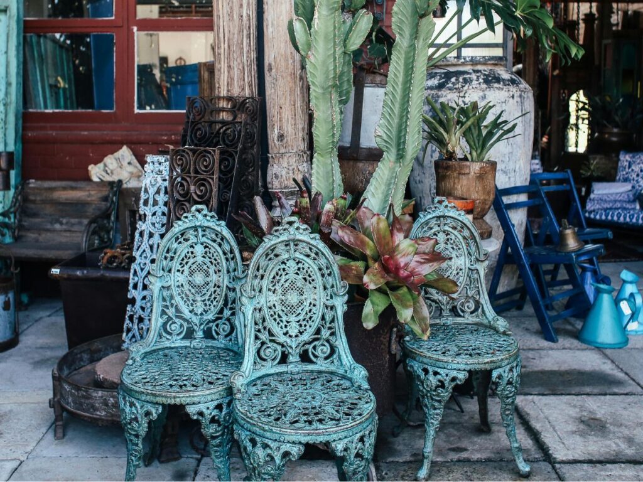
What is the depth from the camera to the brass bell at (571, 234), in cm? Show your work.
Edge pixels: (566, 219), (566, 252)
True size across the line of sight ≈ 24.6 cm
Size in pixels = 252 − 219 = 33 px
Focal length ≈ 740 px
Distance = focal length × true size ÷ size in pixels = 740 × 24.6 ÷ 33 = 551.6 cm
